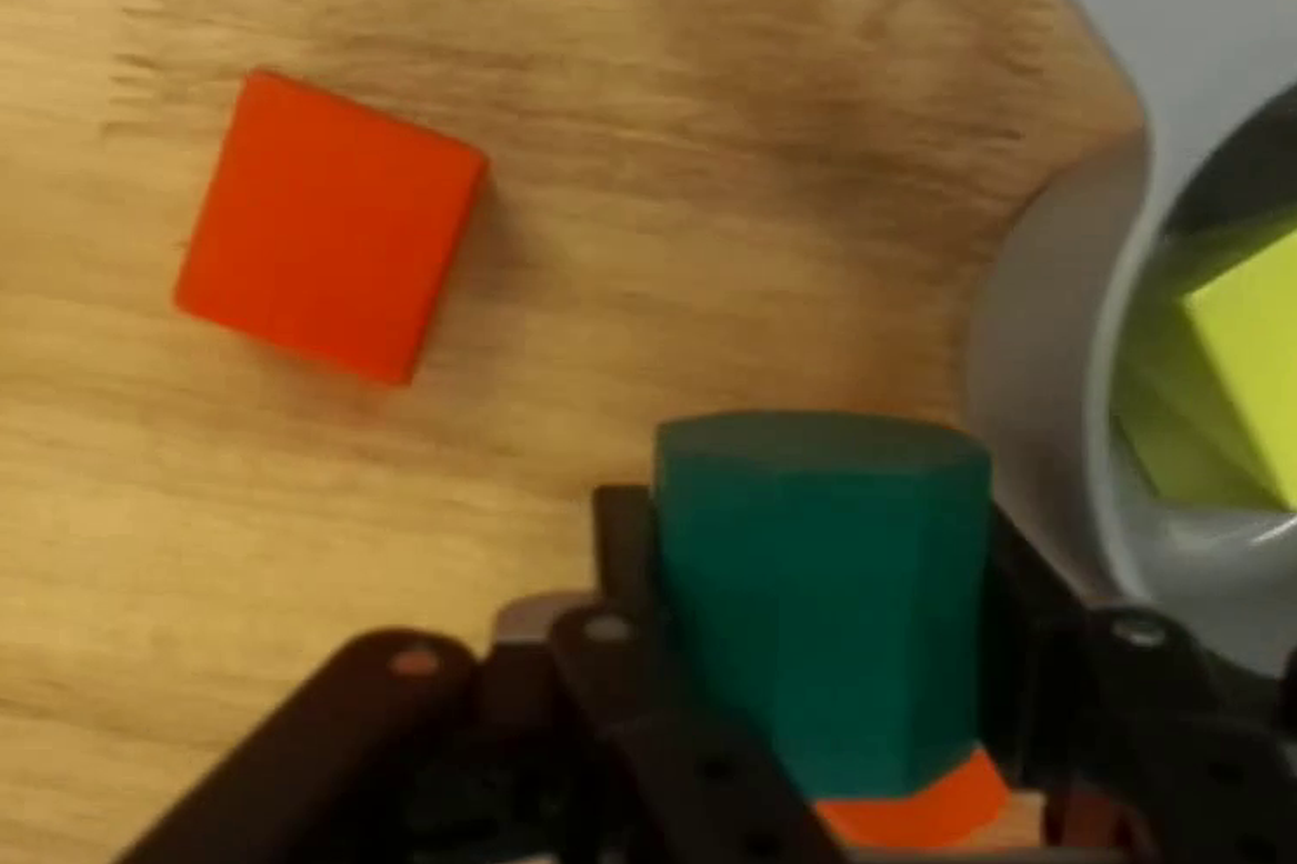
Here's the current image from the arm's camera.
**Question:** How wide is the red block seen at (331, 230) from the gripper's point of view?
**Answer:** About 32mm.

**Question:** What's the camera depth reading for the green block seen at (823, 631)?
**Answer:** About 135mm.

**Question:** How far is the red block seen at (331, 230) from the green block seen at (823, 631)?
**Answer:** About 79mm.

